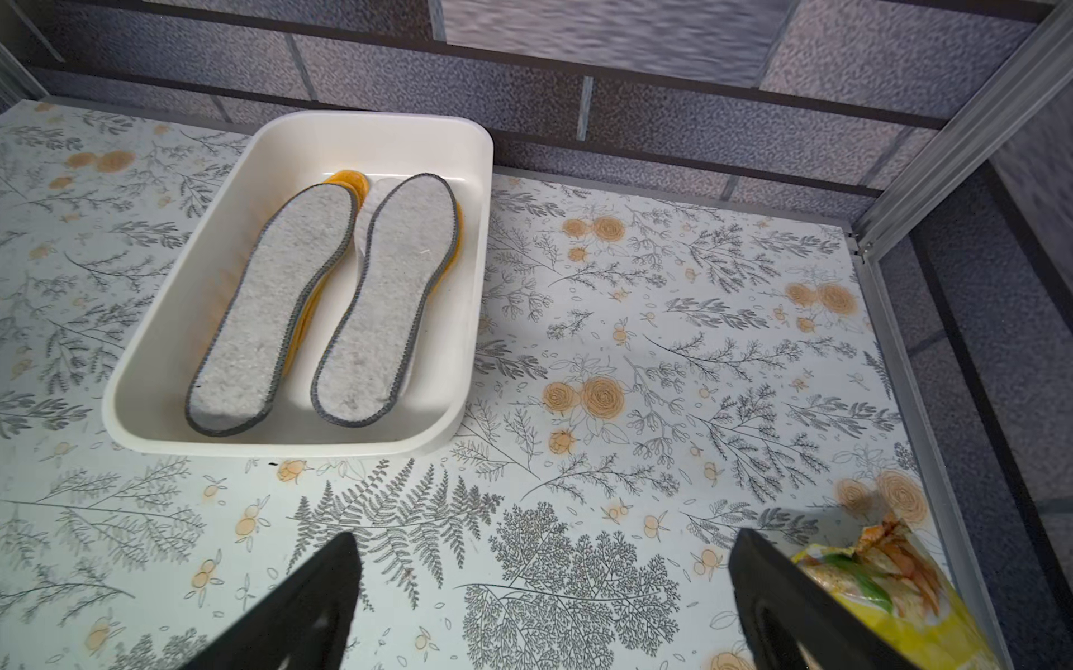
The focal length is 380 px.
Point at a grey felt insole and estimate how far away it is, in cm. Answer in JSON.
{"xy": [303, 240], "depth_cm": 36.7}
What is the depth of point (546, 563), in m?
0.28
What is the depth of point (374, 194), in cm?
43.9
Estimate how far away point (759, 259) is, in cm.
44.2
